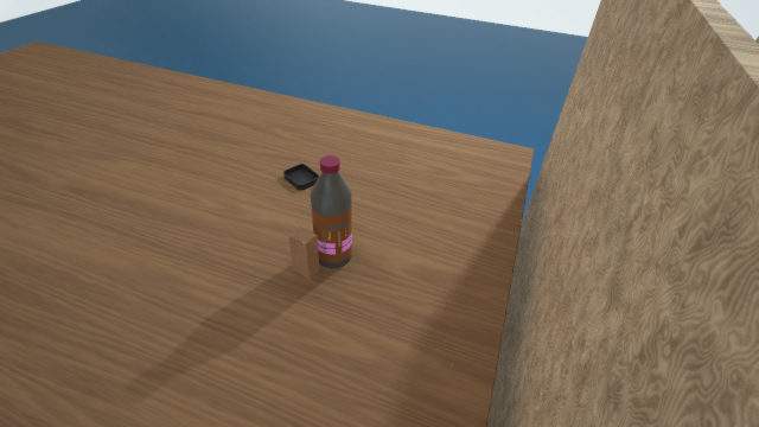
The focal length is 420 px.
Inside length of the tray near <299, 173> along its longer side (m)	0.066 metres
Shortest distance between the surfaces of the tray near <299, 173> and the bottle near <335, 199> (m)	0.172 metres
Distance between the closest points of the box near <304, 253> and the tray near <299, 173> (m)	0.206 metres
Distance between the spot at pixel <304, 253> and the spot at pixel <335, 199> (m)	0.107 metres
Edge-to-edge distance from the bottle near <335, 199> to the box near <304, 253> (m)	0.009 metres
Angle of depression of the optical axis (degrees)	41 degrees
